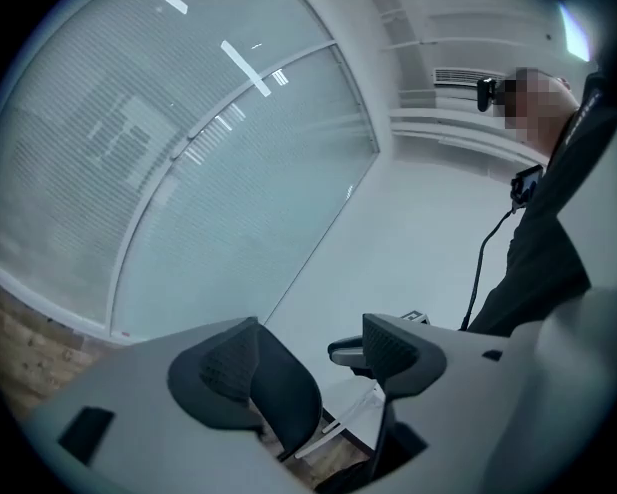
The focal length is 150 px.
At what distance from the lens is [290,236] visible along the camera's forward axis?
1.113m

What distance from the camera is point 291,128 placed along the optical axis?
30.45 inches

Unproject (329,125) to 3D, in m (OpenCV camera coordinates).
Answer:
(0.154, -0.904, 0.932)

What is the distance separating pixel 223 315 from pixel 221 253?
0.486 meters

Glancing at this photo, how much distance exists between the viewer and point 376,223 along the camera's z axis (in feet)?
4.161

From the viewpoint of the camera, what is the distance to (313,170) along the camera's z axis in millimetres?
1017

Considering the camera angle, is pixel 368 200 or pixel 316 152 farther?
pixel 368 200

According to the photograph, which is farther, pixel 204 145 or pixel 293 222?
pixel 293 222

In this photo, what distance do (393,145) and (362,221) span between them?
1.158 m

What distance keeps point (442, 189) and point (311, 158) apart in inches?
51.05

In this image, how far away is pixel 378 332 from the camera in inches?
2.66

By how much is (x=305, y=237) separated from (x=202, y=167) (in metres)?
0.858

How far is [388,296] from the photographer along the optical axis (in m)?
1.028

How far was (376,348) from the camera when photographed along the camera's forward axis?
0.070 m

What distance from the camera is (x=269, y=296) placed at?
119.8 cm

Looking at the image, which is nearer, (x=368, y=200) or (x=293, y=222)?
(x=293, y=222)

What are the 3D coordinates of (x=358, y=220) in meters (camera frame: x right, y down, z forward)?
(0.461, -0.244, 1.337)

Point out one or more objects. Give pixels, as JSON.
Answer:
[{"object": "chair", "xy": [285, 401]}]
